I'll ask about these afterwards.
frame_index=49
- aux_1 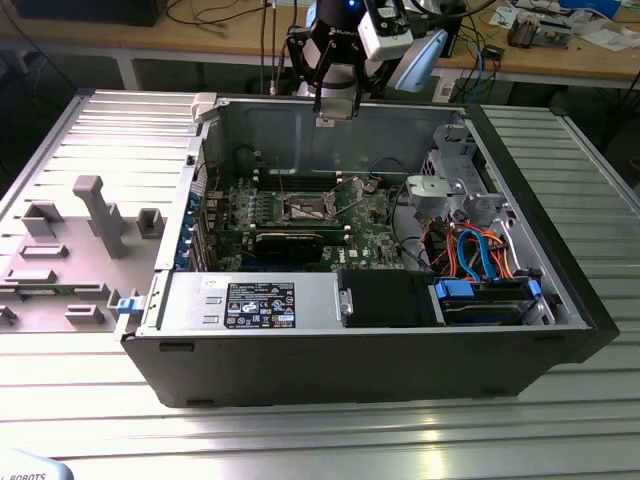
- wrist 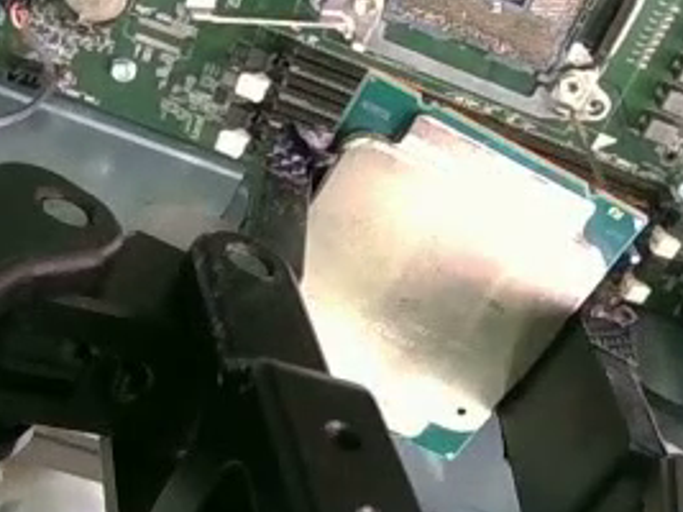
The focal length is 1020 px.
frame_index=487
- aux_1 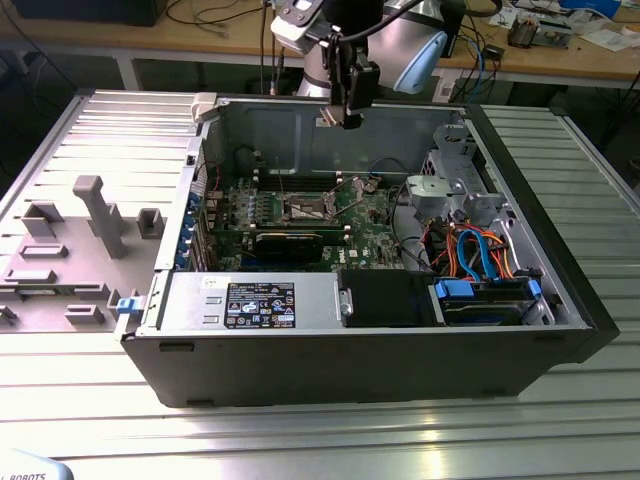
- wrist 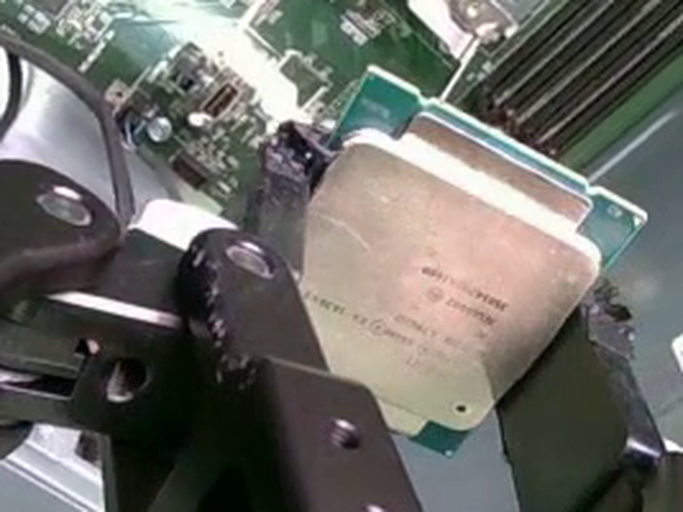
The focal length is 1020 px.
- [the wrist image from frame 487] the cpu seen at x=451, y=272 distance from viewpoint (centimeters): 14.5
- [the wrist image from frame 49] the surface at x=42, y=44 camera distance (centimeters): 33.0
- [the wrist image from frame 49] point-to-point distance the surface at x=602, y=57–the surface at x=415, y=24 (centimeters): 6.0
